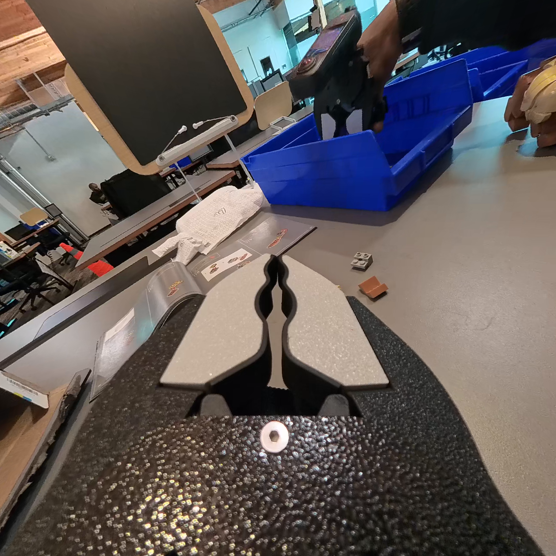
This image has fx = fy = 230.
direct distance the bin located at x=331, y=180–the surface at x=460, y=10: 22 centimeters
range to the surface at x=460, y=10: 26 centimeters
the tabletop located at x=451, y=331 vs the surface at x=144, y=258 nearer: The tabletop located at x=451, y=331
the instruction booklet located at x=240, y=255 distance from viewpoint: 36 centimeters
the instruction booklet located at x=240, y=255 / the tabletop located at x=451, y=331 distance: 28 centimeters
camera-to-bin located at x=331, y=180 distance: 32 centimeters
